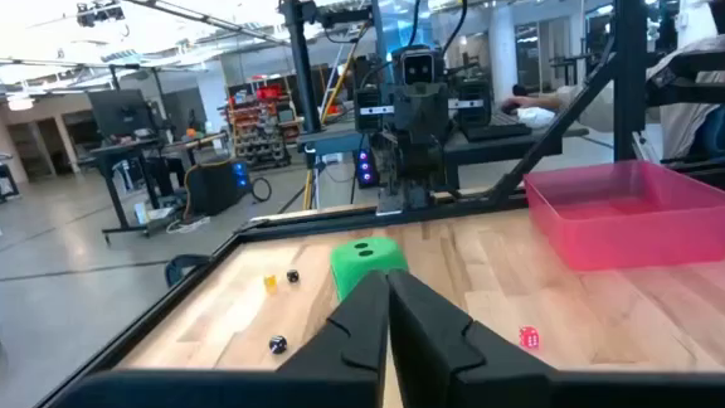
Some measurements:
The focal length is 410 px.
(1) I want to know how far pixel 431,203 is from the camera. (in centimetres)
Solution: 78.2 centimetres
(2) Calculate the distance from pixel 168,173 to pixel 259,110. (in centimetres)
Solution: 136.8 centimetres
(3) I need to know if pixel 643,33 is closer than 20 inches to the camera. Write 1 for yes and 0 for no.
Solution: 0
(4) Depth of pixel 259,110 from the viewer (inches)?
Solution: 200.9 inches
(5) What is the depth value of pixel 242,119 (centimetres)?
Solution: 509.7 centimetres
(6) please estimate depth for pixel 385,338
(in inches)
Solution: 2.8 inches
